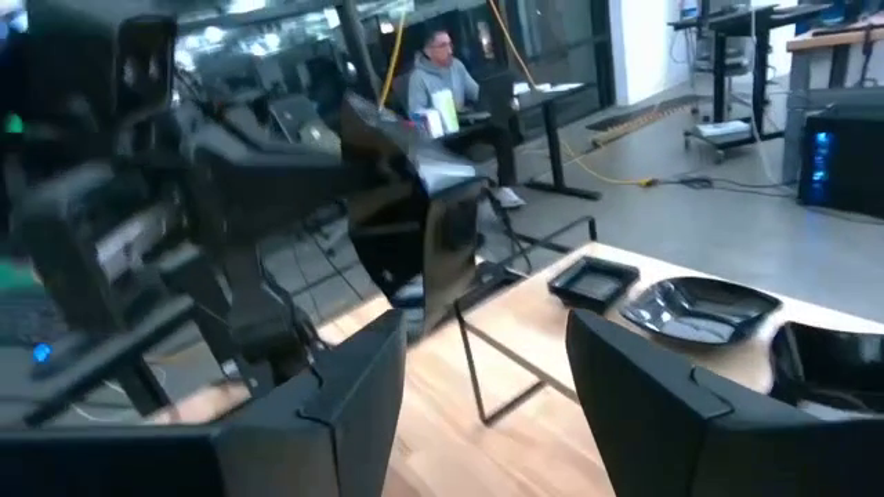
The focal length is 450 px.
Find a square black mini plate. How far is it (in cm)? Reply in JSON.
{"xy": [594, 282], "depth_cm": 42.7}
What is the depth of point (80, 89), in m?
0.185
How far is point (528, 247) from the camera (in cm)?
260.2
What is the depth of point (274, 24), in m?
3.510
